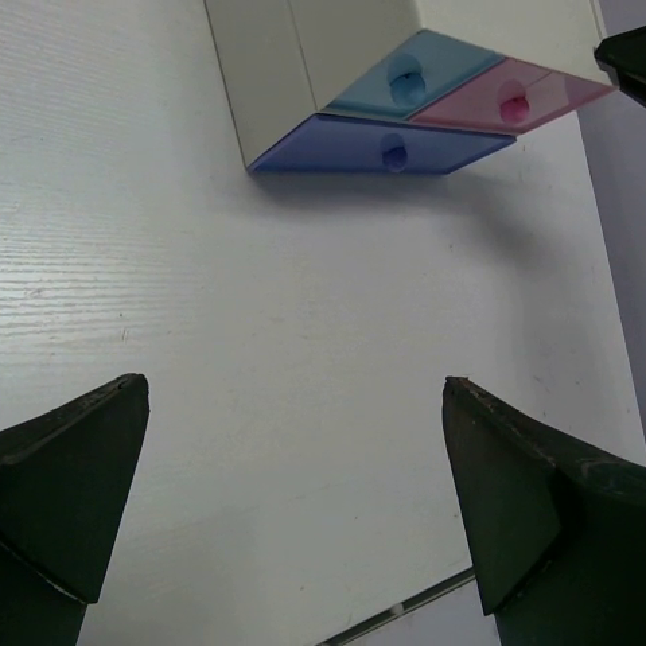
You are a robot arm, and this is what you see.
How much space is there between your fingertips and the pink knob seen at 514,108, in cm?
30.4 centimeters
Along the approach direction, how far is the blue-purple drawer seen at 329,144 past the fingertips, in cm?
23.7 centimeters
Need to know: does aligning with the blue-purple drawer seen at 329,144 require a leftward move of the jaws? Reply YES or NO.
NO
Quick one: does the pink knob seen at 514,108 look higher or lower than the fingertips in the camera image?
higher
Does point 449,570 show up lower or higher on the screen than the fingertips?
lower
